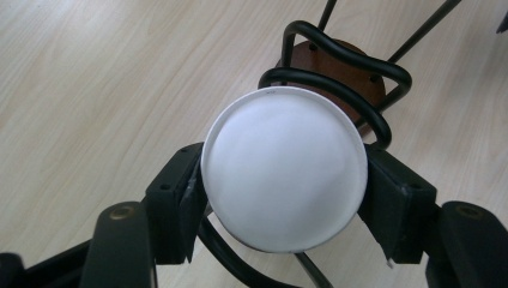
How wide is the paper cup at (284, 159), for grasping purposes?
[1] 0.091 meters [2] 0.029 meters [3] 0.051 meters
[3] 0.051 meters
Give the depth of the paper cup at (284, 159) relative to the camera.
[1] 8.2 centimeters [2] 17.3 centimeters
[1] 8.2 centimeters
